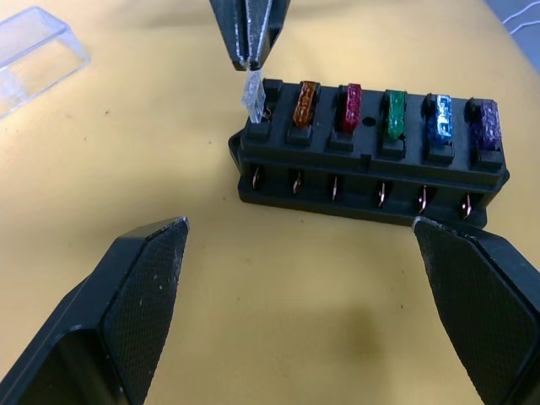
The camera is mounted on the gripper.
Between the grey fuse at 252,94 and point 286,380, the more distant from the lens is the grey fuse at 252,94.
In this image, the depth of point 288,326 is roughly 11.3 cm.
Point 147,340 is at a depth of 7.0 cm.
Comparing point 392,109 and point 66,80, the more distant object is point 66,80.
